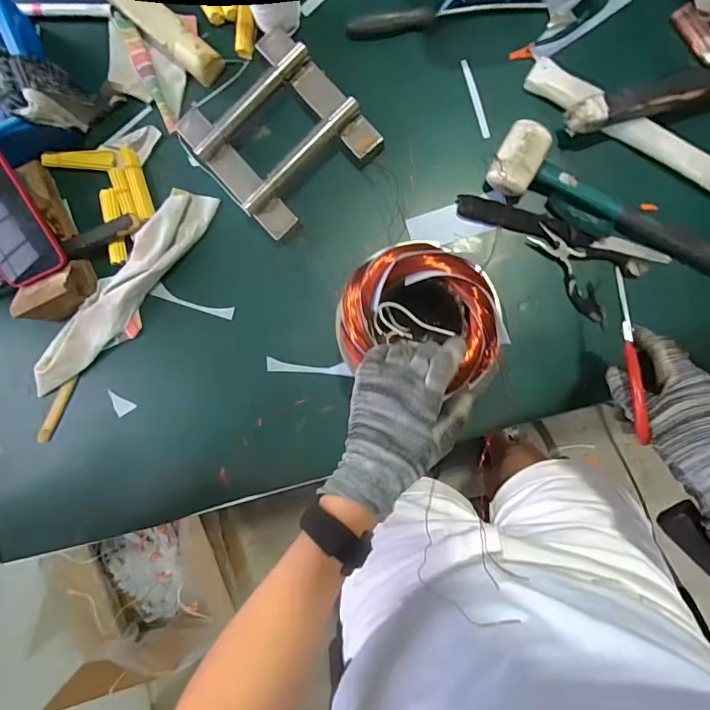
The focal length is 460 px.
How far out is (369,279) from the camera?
1.303 feet

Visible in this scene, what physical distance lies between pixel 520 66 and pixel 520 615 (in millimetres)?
561

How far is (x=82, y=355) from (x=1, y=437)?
7.58 inches

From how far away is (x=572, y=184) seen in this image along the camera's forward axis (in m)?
0.500

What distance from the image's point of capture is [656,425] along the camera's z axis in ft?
1.275

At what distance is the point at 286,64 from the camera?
53.0 cm

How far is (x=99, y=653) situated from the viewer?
1001mm

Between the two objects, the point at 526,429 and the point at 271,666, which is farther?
the point at 526,429

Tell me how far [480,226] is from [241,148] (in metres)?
0.314

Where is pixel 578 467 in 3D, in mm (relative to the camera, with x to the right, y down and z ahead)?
(569, 287, 1163)

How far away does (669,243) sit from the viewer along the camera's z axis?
0.500 meters

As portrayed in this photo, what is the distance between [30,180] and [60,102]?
0.108 meters

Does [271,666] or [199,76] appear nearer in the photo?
[271,666]

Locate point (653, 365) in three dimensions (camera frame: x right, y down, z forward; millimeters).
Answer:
(267, 10, 408)

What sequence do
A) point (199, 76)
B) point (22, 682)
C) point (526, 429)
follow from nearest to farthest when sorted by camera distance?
1. point (199, 76)
2. point (526, 429)
3. point (22, 682)

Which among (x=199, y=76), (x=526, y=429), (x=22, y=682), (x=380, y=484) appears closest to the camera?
(x=380, y=484)

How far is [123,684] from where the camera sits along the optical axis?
939mm

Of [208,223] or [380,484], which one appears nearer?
[380,484]

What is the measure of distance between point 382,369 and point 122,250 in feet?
1.388

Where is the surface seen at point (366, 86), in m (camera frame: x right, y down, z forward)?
(0.014, -0.325, 0.553)

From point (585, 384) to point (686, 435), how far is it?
0.567 feet

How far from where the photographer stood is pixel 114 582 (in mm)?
1093

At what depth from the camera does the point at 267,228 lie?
555mm
